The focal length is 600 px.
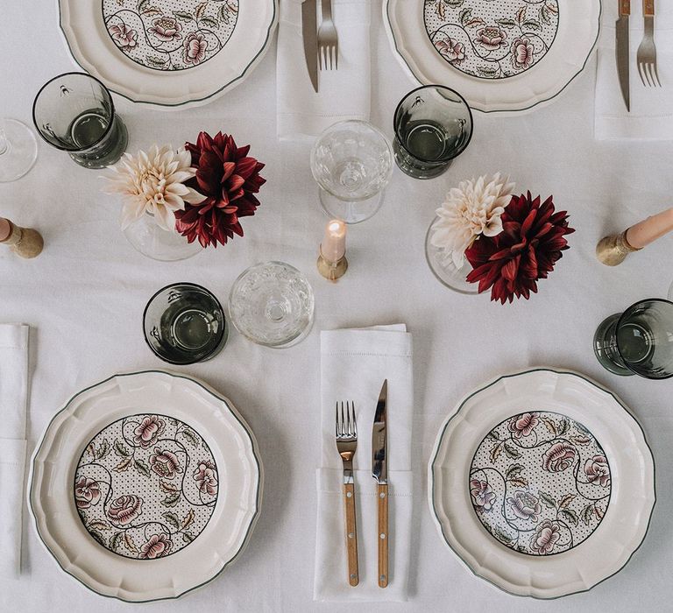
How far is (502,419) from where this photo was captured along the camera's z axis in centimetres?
92

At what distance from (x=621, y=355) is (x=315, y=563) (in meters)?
0.56

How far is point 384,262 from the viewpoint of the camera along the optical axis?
0.96 metres

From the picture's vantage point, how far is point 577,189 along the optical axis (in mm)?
977

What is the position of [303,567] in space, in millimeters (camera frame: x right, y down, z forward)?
(-51, 401, 923)

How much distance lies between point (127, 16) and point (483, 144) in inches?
23.8

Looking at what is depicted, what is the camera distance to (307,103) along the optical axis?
0.96 metres

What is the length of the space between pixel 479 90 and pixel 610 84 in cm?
22

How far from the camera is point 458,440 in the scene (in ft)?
3.00

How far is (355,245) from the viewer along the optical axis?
37.9 inches

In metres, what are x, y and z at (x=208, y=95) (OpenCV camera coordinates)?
(-0.20, -0.33, 0.94)

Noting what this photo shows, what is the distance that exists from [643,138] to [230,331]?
736 mm

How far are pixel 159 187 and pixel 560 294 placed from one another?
2.06 feet

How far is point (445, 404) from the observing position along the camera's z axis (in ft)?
3.10

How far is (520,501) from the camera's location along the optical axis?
2.99ft

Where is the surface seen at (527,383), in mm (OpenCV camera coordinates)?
(292, 117, 915)

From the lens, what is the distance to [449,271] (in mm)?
946

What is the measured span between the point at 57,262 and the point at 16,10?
42 cm
